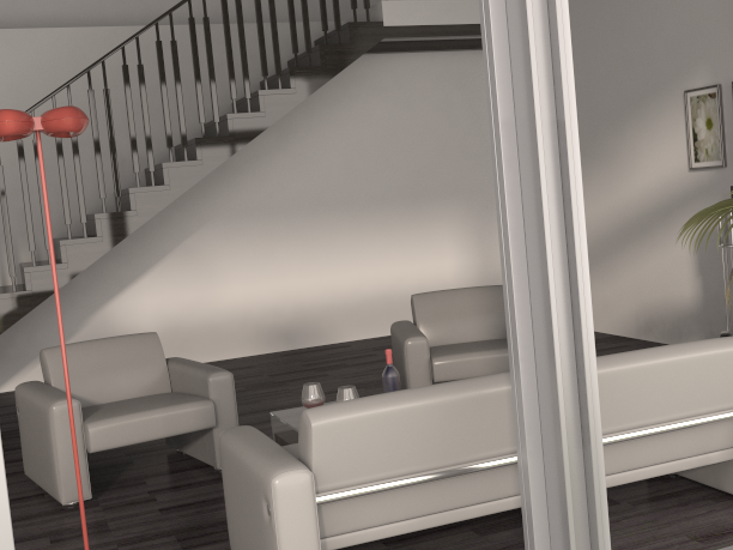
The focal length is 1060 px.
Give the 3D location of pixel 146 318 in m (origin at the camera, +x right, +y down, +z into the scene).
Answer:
(-1.92, 0.38, 9.49)

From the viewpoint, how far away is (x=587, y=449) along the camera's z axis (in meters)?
3.23

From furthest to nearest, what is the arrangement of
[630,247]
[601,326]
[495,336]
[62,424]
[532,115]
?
[601,326] > [630,247] > [495,336] > [62,424] > [532,115]

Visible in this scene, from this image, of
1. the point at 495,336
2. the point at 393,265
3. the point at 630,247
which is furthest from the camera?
the point at 393,265

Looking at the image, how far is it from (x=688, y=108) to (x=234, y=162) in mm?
4112

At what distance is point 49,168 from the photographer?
30.1 ft

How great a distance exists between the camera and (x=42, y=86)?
9.12 meters

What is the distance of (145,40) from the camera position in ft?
30.8

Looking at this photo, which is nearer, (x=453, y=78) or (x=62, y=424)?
(x=62, y=424)

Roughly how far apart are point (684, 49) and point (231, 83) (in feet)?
11.7

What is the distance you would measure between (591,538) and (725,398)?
1.13 meters

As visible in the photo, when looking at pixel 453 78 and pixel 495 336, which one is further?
pixel 453 78

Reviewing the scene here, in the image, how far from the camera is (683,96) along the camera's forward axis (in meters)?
7.64

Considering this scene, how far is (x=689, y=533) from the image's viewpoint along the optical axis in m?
3.98

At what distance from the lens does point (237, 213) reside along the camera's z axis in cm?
971

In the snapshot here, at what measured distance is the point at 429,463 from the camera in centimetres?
369

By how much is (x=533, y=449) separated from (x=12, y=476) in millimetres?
3792

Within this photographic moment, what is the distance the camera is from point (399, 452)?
3626mm

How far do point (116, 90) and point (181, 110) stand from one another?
109cm

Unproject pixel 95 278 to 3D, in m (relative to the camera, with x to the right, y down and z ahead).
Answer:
(-2.33, 0.03, 9.33)

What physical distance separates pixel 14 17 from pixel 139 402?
18.5ft

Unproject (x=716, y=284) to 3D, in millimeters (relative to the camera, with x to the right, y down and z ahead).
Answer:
(2533, 70, 7523)

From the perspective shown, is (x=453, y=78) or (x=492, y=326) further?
(x=453, y=78)
